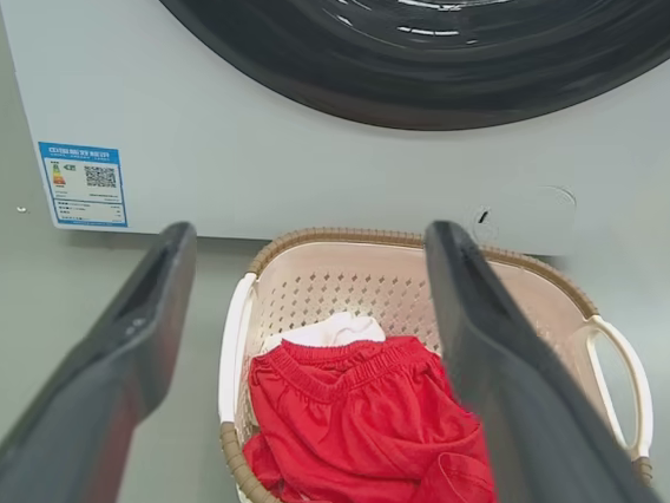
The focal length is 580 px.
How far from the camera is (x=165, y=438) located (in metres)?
0.50

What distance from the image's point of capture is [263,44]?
412 millimetres

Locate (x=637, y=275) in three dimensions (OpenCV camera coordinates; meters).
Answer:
(0.422, 0.034, 0.812)

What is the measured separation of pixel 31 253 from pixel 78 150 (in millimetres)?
149

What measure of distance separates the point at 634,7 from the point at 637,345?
1.462 feet

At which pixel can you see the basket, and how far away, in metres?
[359, 276], 0.514 metres

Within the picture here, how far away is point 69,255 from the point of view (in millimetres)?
601

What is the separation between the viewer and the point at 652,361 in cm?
70.6

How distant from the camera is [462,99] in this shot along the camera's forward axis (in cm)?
45.1

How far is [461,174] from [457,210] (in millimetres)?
47

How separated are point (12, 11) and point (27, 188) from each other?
0.914 ft

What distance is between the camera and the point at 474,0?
42.3cm

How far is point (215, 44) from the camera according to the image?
414 mm

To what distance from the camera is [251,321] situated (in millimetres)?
455

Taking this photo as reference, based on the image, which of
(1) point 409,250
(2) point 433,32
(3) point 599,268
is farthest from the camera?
(3) point 599,268

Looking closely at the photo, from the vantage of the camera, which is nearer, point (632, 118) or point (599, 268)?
point (632, 118)

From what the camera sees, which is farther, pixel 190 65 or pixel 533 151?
pixel 533 151

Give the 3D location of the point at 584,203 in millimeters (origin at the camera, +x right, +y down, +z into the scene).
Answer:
(265, -51, 613)
